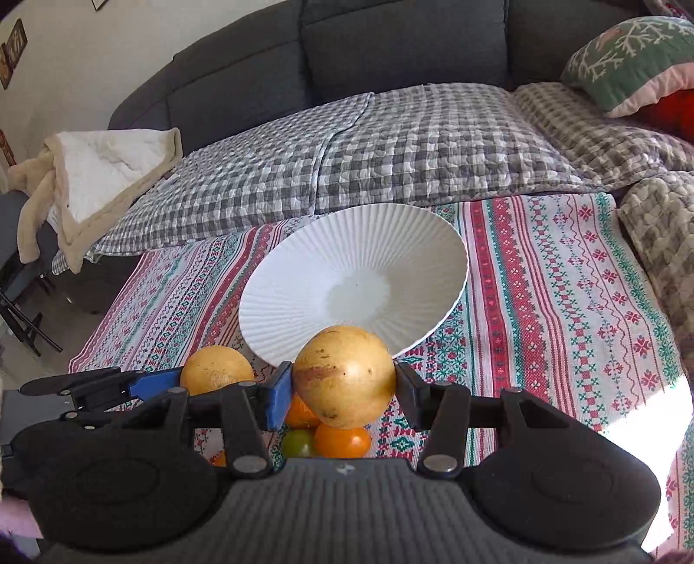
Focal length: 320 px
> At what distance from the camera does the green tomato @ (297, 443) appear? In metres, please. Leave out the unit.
0.202
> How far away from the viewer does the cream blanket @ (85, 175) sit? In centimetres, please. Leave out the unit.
89.2
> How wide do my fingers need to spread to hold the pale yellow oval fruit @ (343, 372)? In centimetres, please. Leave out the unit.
4.2
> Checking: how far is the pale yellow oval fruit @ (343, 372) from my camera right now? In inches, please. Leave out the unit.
4.7
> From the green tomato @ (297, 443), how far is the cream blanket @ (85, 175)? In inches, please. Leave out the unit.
52.2
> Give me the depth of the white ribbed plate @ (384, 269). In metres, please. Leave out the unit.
0.314
